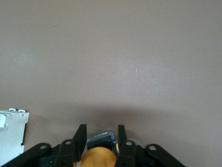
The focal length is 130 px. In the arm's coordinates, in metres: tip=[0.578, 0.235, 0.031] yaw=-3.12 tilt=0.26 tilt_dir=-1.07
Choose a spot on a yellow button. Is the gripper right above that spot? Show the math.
Yellow button: pixel (99, 158)
Spot straight below the gripper: (107, 126)
Offset right in the picture ≈ 0.002 m
Offset up in the picture ≈ -0.015 m
Picture right, in the arm's axes = (cos(yaw), sin(yaw)) = (cos(-3.12), sin(-3.12)) = (-1.000, -0.022)
Picture up, in the arm's axes = (-sin(yaw), cos(yaw)) = (0.022, -1.000)
Move = offset right × picture right + offset up × picture up = 0.002 × (-1.000, -0.022) + (-0.015) × (0.022, -1.000) = (-0.002, 0.015) m
New position = tip + move = (0.578, 0.235) + (-0.002, 0.015) = (0.576, 0.250) m
Distance to move = √((-0.002)² + 0.015²) = 0.015 m
Lined up (within 0.02 m)? 0.015 < 0.02, so yes
